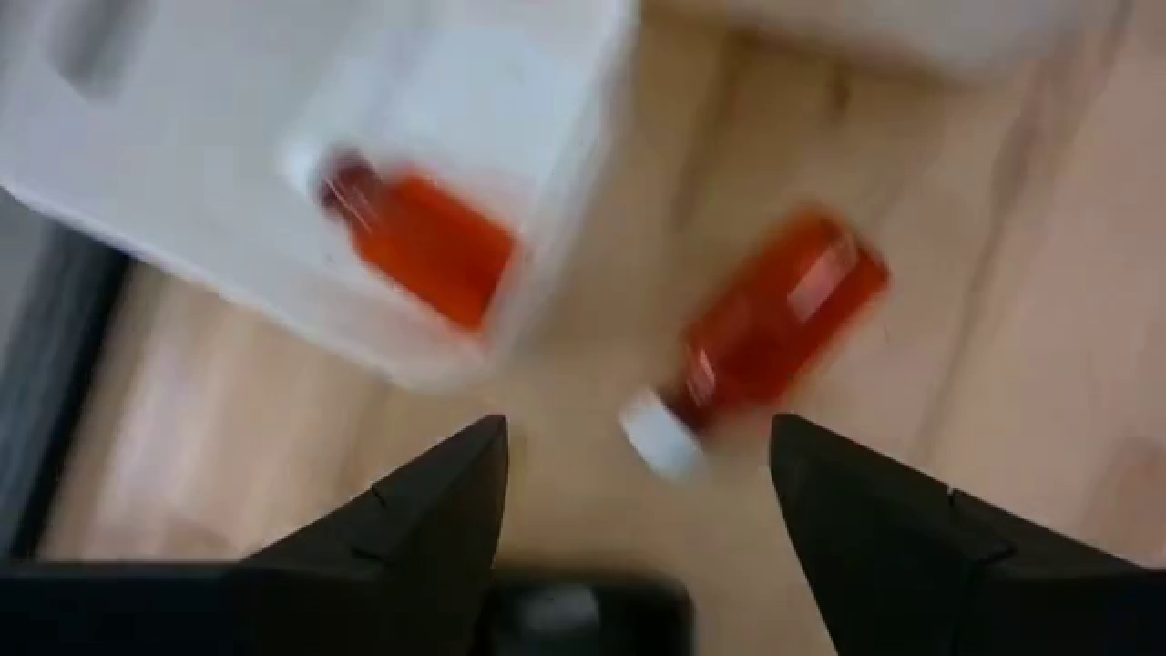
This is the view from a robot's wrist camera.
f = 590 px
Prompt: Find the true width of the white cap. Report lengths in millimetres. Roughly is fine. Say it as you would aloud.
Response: nineteen millimetres

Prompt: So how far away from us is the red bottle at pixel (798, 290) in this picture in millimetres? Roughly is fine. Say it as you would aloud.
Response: two hundred one millimetres

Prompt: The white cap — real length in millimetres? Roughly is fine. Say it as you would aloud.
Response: thirty-three millimetres

